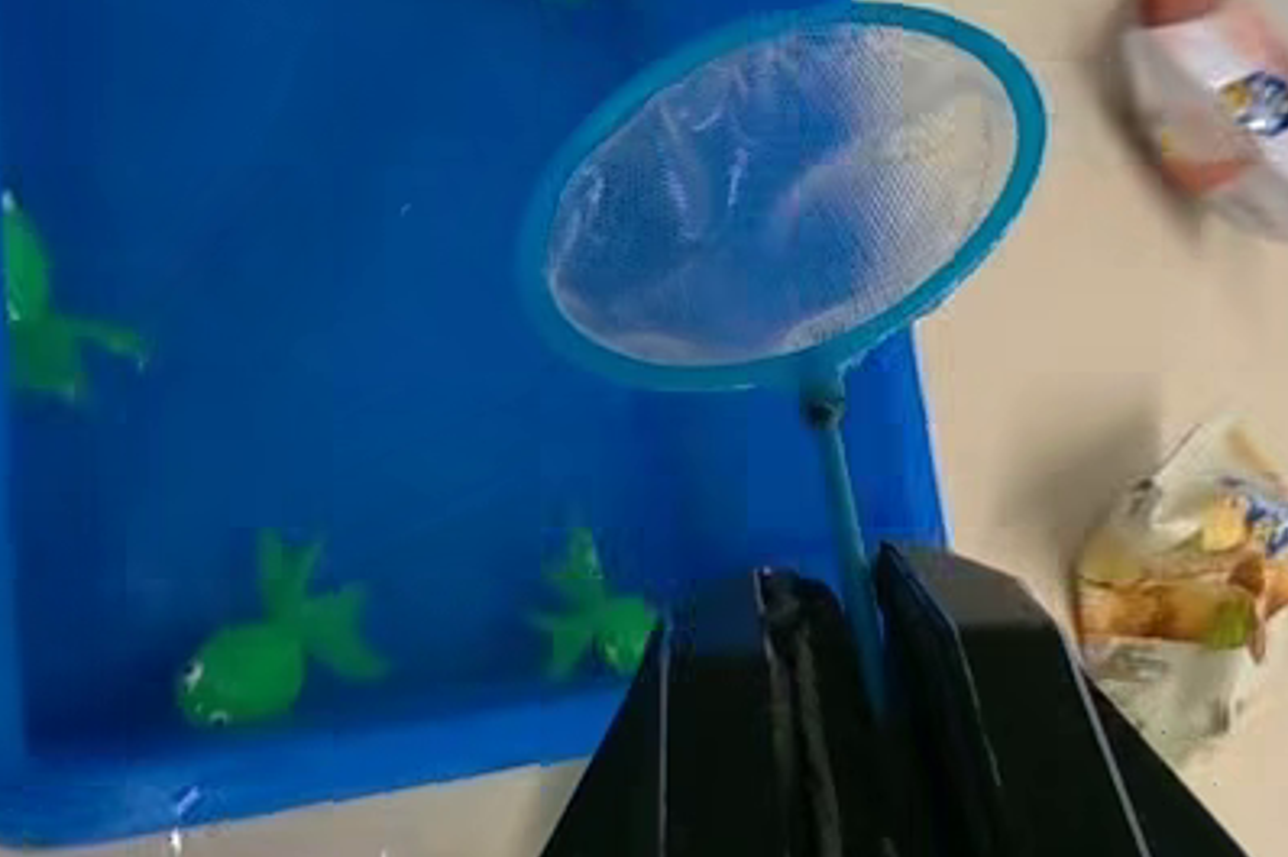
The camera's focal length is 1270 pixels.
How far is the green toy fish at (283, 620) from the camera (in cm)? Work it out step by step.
Real span ≈ 3.3 cm
Edge pixels: (197, 653), (364, 590)
Apparent span = √((364 − 197)² + (653 − 590)²) = 178 px
Distance = focal length × real span / apparent span = 1270 × 3.3 / 178 = 23.5 cm
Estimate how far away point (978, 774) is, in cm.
6.5
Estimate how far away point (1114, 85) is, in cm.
53.0
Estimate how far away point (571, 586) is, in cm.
28.2
